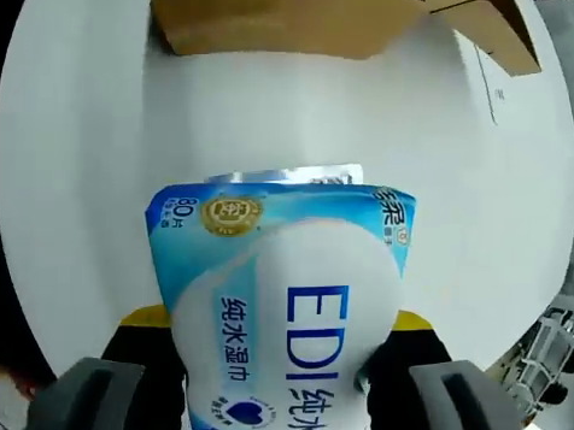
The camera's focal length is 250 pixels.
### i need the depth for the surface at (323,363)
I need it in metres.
0.069

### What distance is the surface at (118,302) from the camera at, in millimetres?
170

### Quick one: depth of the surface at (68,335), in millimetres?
163

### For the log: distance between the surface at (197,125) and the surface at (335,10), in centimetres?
12.0

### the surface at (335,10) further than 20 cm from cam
No.

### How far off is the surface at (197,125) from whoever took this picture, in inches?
6.4

